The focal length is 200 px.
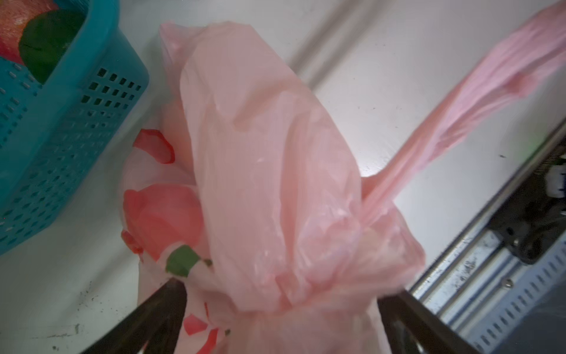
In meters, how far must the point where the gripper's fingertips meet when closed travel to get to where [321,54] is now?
0.215

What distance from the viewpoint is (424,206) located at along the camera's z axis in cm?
23.3

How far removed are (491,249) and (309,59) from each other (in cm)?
30.4

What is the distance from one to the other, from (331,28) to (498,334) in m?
0.401

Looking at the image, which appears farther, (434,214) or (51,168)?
(434,214)

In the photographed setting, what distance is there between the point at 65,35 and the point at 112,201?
5.61 inches

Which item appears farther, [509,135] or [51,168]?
[509,135]

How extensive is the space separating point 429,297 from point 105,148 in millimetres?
405

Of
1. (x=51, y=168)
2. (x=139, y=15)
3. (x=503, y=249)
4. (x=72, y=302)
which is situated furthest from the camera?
(x=503, y=249)

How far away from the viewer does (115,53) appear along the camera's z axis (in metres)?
0.136

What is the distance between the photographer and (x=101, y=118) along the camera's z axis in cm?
16.7

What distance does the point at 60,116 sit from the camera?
4.37 inches

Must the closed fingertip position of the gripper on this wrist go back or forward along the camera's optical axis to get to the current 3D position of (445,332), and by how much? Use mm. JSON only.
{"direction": "back", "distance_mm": 33}

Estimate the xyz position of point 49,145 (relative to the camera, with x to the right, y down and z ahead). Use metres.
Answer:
(-0.157, -0.020, 0.133)

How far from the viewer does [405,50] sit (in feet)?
0.714

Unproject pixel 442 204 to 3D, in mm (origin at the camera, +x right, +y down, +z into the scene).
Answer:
(191, 31, 235)

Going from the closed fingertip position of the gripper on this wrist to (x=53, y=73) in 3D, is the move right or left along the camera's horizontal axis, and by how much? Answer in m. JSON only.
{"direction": "left", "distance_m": 0.122}

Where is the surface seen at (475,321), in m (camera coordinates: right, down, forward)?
(0.241, 0.169, 0.245)

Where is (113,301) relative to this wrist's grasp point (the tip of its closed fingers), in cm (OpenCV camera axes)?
(-18.9, 8.1, 12.7)

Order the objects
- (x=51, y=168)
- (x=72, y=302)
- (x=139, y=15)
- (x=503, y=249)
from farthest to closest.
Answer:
(x=503, y=249) → (x=72, y=302) → (x=139, y=15) → (x=51, y=168)

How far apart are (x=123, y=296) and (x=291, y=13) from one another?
34.3 cm

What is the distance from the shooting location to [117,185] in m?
0.212

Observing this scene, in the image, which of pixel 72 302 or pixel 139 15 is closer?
pixel 139 15

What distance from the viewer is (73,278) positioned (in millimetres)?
217

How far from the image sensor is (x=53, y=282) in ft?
0.708

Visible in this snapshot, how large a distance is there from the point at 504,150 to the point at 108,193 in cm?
45.3

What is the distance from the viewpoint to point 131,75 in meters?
0.166
